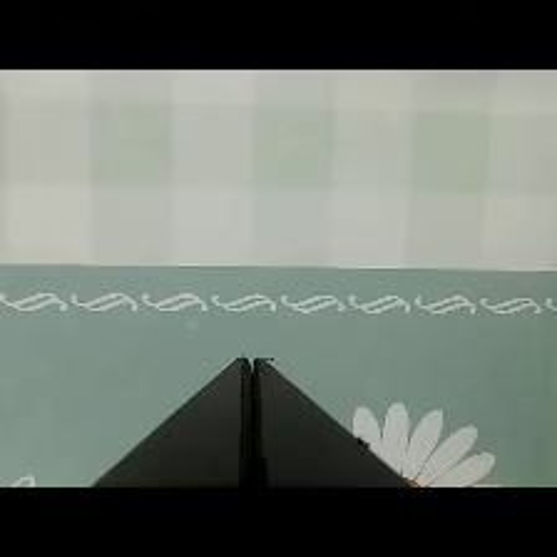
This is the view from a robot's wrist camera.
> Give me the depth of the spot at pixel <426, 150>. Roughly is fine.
I'd estimate 30 centimeters.
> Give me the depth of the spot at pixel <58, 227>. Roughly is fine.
I'd estimate 29 centimeters.
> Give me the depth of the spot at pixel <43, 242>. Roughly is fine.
I'd estimate 29 centimeters.
